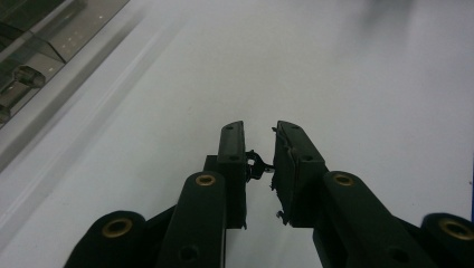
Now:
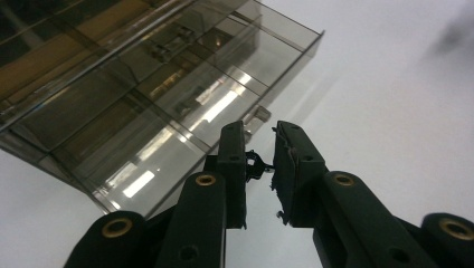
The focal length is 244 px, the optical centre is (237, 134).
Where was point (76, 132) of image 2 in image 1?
out of view
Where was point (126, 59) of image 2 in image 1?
out of view
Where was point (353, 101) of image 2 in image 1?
[202, 45]
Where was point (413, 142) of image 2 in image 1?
[269, 80]
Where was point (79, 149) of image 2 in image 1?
out of view
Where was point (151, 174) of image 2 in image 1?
out of view
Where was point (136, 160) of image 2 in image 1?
out of view
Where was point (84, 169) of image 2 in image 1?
out of view
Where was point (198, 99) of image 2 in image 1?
out of view
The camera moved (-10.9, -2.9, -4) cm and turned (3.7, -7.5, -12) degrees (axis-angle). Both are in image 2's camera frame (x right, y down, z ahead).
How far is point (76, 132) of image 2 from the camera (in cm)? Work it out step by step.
Same point in image 1: out of view, so can't triangulate
Depth ~ 15.8 cm
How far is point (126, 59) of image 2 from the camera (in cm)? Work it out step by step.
Same point in image 1: out of view, so can't triangulate
Depth ~ 15.8 cm
